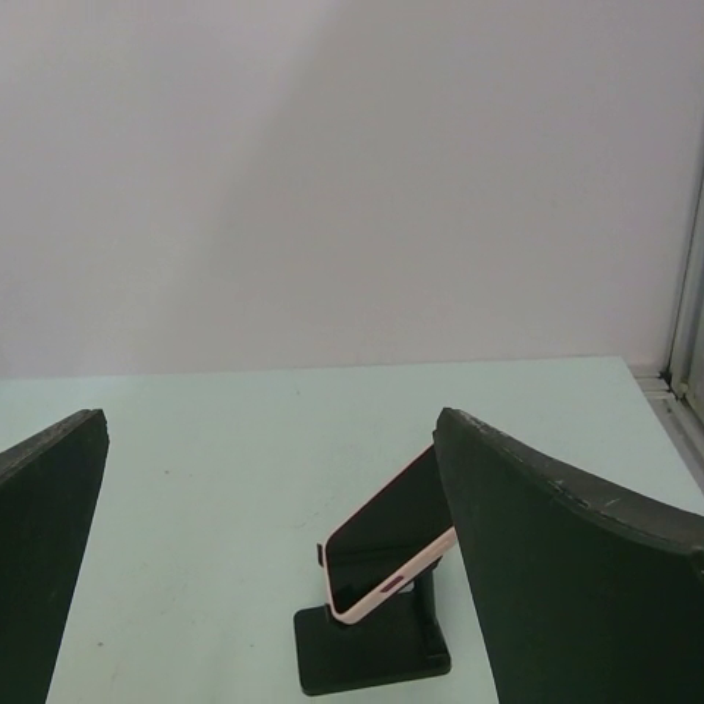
Hand placement for shoving the phone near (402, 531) toward the gripper: left or right side of it, from the camera's view? Right
Which edge of the phone, right or left as the camera sees it, should a person grab to hold it at the end nearest the gripper? Left
